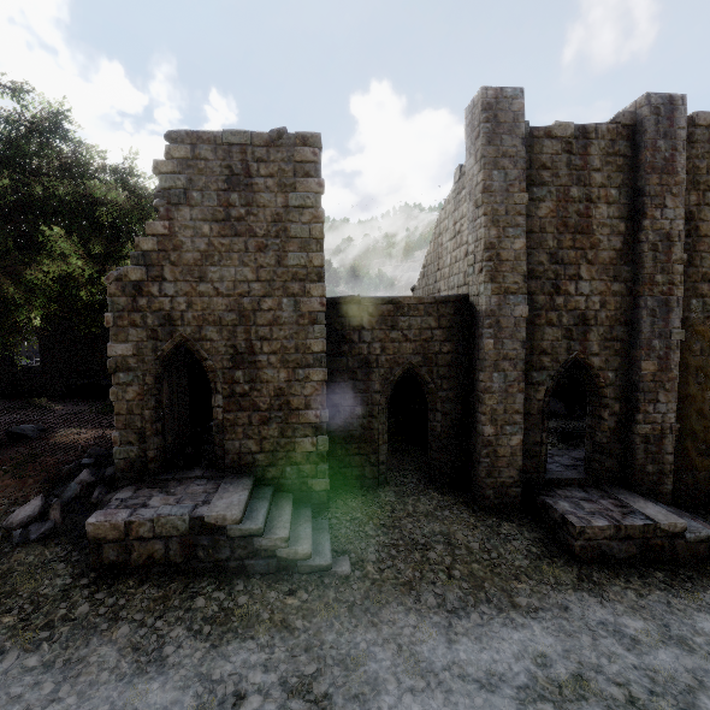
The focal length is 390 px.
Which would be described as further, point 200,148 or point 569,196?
point 569,196

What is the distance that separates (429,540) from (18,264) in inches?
538

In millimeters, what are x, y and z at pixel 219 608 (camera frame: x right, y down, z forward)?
(-2897, 5412, 8270)

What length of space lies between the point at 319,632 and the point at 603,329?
11.7 metres

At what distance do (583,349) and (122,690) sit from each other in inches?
549

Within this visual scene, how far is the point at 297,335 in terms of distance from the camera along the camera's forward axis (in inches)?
441

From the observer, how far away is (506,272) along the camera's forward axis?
38.0ft

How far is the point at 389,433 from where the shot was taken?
16.2 meters

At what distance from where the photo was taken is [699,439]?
12.8m

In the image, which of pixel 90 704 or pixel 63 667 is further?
pixel 63 667

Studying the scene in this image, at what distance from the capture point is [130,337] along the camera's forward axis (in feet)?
35.1

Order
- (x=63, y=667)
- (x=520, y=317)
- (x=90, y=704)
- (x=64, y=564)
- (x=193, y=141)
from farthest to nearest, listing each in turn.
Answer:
1. (x=520, y=317)
2. (x=193, y=141)
3. (x=64, y=564)
4. (x=63, y=667)
5. (x=90, y=704)

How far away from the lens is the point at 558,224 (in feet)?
39.3

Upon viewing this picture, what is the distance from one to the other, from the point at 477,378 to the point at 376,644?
7555mm

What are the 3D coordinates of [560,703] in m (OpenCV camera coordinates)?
(3.72, 6.31, 7.11)

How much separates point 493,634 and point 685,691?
3427mm

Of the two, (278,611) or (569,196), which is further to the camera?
(569,196)

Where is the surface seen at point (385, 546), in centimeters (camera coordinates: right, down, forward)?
(82, 514, 1040)

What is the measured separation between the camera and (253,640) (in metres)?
7.67

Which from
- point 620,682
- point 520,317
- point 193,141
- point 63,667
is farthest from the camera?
point 520,317

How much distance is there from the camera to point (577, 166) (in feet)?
38.9

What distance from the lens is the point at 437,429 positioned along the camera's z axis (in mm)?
13023

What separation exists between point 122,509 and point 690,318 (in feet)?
57.2
